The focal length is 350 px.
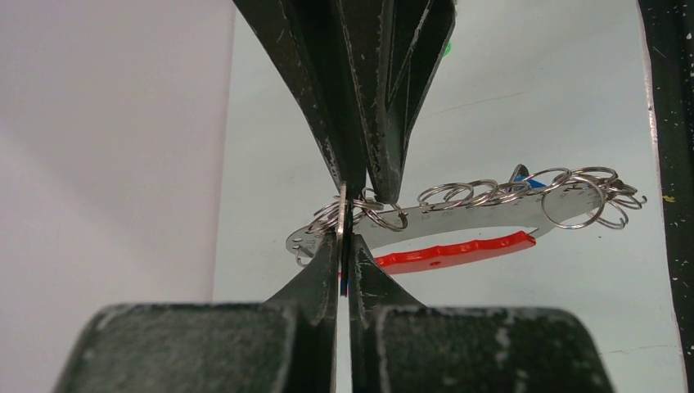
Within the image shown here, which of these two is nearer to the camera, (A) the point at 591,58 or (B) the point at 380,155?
(B) the point at 380,155

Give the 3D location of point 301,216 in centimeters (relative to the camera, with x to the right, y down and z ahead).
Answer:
(-7.7, 3.1, 56.7)

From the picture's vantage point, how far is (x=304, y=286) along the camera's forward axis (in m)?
0.088

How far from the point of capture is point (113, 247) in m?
0.593

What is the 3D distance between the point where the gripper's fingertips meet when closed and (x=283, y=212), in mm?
461

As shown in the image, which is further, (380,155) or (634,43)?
(634,43)

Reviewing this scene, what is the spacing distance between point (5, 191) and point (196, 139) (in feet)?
0.995

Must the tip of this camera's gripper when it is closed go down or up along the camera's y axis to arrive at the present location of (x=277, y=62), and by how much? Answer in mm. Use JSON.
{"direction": "up", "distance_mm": 63}

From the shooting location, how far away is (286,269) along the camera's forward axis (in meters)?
0.565

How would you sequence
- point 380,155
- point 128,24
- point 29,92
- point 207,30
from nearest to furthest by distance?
1. point 380,155
2. point 29,92
3. point 128,24
4. point 207,30

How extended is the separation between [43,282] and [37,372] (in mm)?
127

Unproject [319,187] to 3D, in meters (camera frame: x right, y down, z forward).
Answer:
(-0.046, -0.015, 0.548)

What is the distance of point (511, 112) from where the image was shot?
37.2 centimetres

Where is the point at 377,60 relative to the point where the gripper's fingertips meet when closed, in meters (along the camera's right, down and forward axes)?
(0.010, -0.059, -0.047)

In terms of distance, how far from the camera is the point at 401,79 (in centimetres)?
12.3

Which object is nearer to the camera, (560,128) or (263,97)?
(560,128)

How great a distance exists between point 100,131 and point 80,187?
102mm

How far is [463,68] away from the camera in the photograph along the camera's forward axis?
415 millimetres

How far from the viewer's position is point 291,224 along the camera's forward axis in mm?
578

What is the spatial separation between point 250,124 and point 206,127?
0.362ft

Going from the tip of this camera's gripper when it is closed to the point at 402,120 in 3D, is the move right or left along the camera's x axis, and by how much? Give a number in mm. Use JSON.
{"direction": "right", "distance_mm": 21}

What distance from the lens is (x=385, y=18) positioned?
0.312 feet

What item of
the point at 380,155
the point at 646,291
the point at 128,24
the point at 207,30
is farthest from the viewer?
the point at 207,30

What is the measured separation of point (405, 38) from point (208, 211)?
68.8 centimetres

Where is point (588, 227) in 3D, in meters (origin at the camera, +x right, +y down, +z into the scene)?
(0.214, 0.027, 0.313)

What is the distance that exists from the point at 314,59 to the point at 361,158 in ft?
0.125

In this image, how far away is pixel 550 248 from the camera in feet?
1.085
